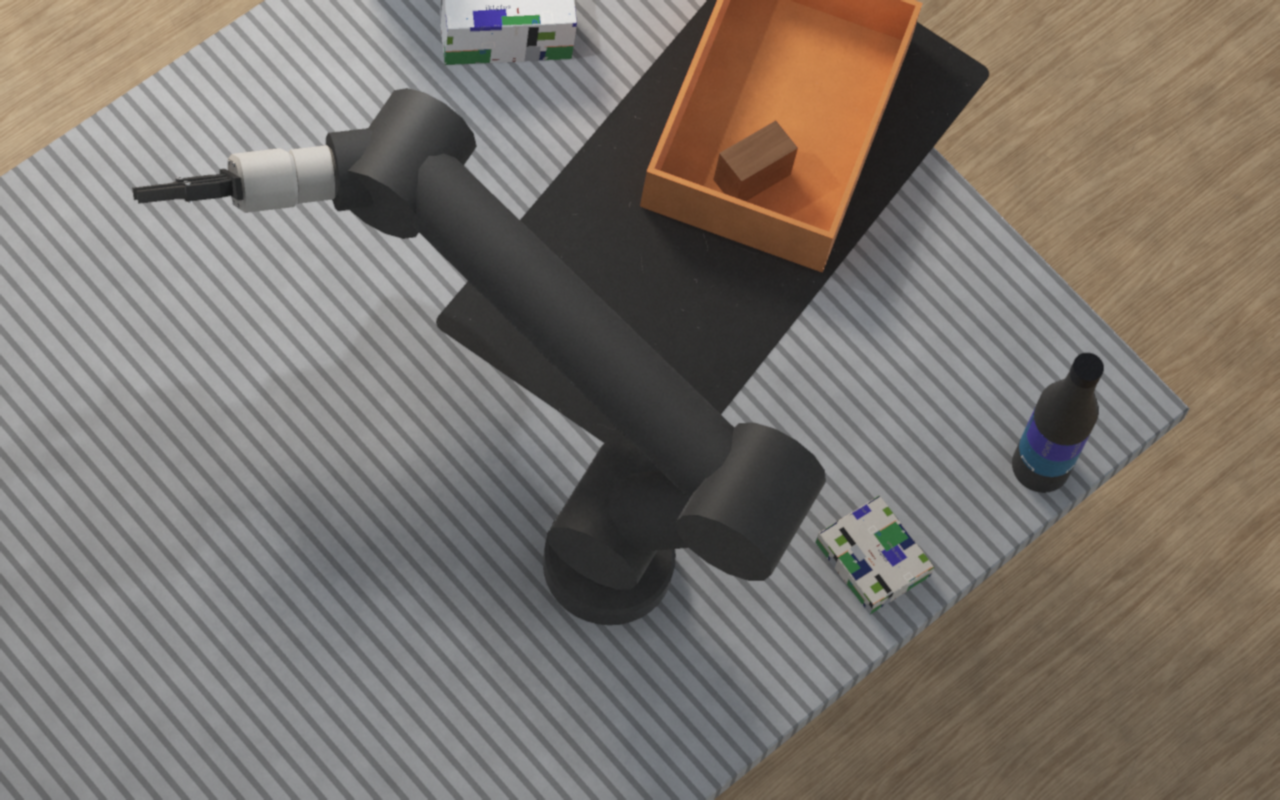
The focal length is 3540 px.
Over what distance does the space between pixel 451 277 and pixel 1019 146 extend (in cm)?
115.5

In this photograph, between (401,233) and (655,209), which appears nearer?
(401,233)

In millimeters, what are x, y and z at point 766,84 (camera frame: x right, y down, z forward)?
(133, -332, 3722)

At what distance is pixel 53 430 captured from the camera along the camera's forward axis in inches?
137.11

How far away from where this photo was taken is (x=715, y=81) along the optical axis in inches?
146.37

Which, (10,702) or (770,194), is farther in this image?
(770,194)

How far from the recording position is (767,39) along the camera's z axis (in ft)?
12.289

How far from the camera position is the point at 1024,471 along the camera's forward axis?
3.533 metres

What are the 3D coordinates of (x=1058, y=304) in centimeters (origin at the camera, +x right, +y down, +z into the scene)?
(43.1, -9.8, 364.7)

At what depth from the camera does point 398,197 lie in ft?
10.914

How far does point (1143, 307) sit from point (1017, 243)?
794 mm

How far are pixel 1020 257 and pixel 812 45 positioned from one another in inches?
12.64

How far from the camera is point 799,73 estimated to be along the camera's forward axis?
146.91 inches

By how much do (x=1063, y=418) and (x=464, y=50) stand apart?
29.50 inches

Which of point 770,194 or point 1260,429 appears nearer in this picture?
point 770,194

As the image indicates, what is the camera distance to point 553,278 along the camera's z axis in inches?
128.82

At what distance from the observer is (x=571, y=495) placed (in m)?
3.354
